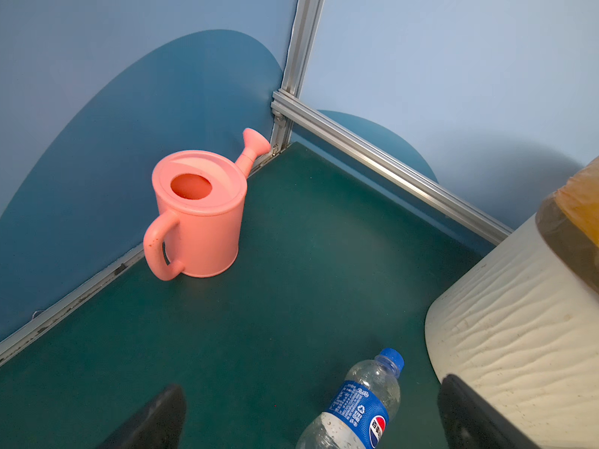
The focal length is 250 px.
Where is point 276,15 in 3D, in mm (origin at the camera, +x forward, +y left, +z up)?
(421, 34, 299)

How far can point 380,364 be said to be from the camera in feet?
0.901

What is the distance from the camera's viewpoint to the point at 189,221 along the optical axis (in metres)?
0.258

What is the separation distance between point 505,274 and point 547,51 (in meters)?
0.298

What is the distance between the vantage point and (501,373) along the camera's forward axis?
9.93 inches

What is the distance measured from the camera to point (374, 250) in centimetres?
44.9

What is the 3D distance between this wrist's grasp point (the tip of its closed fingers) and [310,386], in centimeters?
22.6

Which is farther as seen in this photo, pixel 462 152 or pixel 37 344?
pixel 462 152

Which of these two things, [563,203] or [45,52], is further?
[563,203]

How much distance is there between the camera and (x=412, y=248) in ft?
1.590

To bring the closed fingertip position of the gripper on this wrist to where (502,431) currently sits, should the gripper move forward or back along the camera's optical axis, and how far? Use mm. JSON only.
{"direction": "back", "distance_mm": 32}

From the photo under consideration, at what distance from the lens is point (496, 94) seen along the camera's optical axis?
1.298ft

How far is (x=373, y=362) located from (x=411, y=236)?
0.981 feet

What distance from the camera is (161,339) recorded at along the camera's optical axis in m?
0.271

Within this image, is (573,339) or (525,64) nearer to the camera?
(573,339)

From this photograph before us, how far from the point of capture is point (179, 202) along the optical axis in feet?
0.812

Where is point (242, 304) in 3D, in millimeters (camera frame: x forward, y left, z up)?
(320, 72, -98)

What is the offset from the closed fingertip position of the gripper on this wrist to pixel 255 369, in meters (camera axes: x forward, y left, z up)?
(0.188, 0.052, -0.095)

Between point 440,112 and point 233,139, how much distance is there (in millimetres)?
364

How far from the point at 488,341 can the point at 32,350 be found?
0.465m

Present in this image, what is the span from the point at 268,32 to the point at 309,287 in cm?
37.7

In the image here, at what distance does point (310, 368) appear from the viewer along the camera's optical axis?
11.55 inches

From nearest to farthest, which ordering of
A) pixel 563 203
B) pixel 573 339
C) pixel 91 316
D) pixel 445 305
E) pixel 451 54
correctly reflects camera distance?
pixel 573 339 < pixel 563 203 < pixel 91 316 < pixel 445 305 < pixel 451 54

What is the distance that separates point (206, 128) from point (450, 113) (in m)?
0.401

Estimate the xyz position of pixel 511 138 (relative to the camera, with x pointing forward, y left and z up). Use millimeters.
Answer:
(413, -345, 129)

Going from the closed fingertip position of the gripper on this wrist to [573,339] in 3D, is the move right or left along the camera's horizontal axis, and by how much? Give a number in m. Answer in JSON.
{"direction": "right", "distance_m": 0.232}

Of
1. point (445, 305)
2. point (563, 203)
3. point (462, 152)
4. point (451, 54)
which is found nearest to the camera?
point (563, 203)
